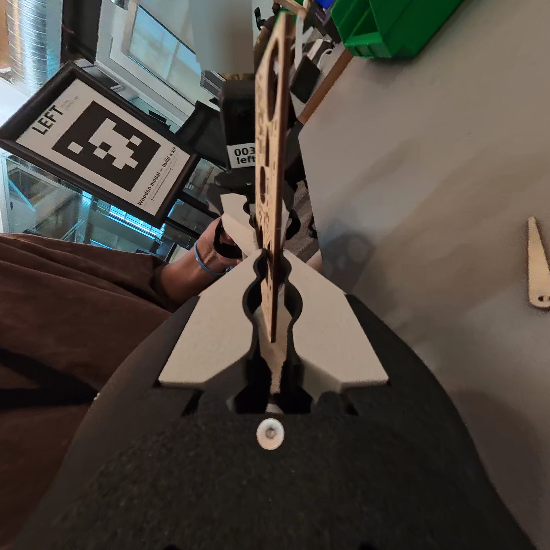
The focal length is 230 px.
<question>How far does the surface at 287,76 lie from the point of view of this shot, in cm? Answer in JSON.</question>
<answer>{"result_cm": 9.0}</answer>
<question>Depth comparison between the surface at 345,77 and the surface at 245,226: which is farther? Answer in JSON.</question>
<answer>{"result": "surface at 345,77"}</answer>
<question>Is it the surface at 320,300 or the surface at 428,349 that's farther from the camera? Answer in JSON.</question>
<answer>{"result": "surface at 428,349"}</answer>
<question>Quick one: depth of the surface at 435,98, in cm? Answer in JSON.</question>
<answer>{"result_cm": 23.5}</answer>
<question>Estimate how far from the lens the surface at 26,44 is. Use cm. Answer in JSON.</question>
<answer>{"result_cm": 232.2}</answer>
<question>What's the straight distance from the surface at 287,76 over to the surface at 320,300, in cm? Answer in JSON.</question>
<answer>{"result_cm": 8.9}</answer>
